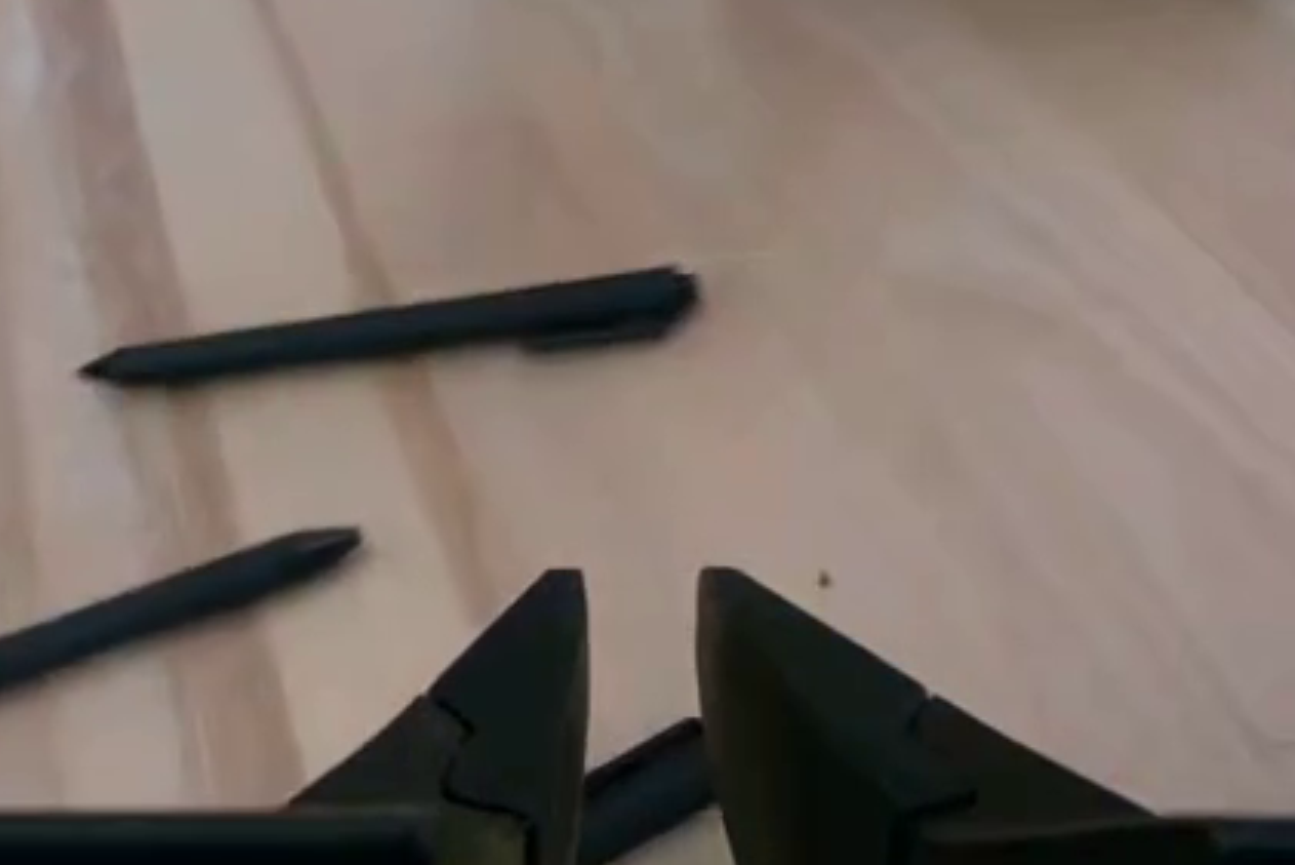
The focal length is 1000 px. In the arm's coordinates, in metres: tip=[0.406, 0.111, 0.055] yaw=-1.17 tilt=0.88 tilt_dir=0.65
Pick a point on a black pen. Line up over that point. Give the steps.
Black pen: pixel (635, 792)
Spot straight below the gripper: (717, 726)
Offset right in the picture: about -0.014 m
Offset up in the picture: about -0.009 m
Picture right, in the arm's axes = (cos(yaw), sin(yaw)) = (cos(-1.17), sin(-1.17)) = (0.390, -0.921)
Picture up, in the arm's axes = (-sin(yaw), cos(yaw)) = (0.921, 0.390)
Move = offset right * picture right + offset up * picture up = -0.014 * (0.390, -0.921) + (-0.009) * (0.921, 0.390) = (-0.014, 0.009) m
New position = tip + move = (0.406, 0.111) + (-0.014, 0.009) = (0.392, 0.120) m
Length of the move = sqrt((-0.014)^2 + 0.009^2) = 0.017 m
Lined up before moving (within 0.02 m)? 0.017 < 0.02, so yes
